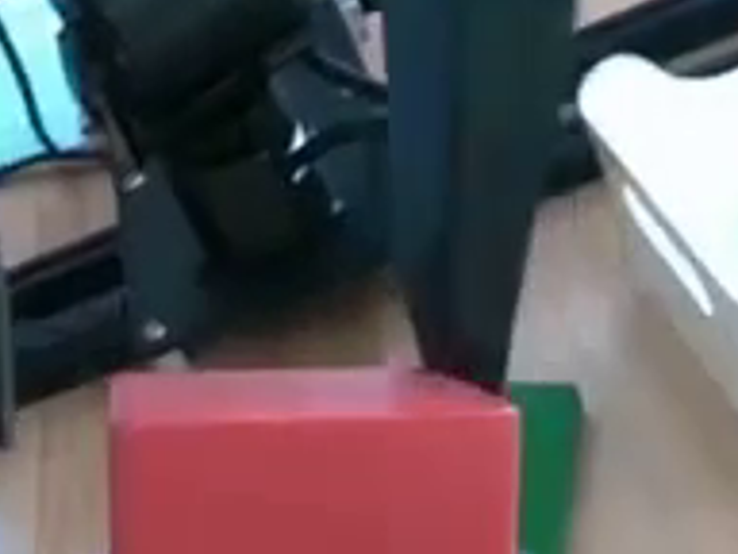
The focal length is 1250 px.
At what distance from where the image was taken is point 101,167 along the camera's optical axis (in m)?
0.628

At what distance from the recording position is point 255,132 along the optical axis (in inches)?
18.62

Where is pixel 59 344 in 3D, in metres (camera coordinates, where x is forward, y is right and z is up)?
(0.511, -0.130, -0.028)

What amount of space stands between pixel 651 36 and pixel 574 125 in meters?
0.057

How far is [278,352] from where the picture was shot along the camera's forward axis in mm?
498

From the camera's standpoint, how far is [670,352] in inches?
17.36

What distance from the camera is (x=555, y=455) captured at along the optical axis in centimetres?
40.8

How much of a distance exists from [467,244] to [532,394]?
319mm

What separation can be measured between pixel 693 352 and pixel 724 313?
0.076m

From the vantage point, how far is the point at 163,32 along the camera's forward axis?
421mm

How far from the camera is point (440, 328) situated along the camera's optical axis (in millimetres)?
112

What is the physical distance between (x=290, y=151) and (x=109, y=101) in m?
0.079

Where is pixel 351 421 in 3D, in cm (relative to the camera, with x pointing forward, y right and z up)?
(9.0, -0.1, -1.0)

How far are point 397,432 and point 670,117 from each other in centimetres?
35.6

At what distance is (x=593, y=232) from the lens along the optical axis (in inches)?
19.48

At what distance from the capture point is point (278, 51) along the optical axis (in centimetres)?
45.5

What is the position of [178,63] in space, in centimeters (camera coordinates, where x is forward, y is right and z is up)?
(42.8, -6.6, 7.2)
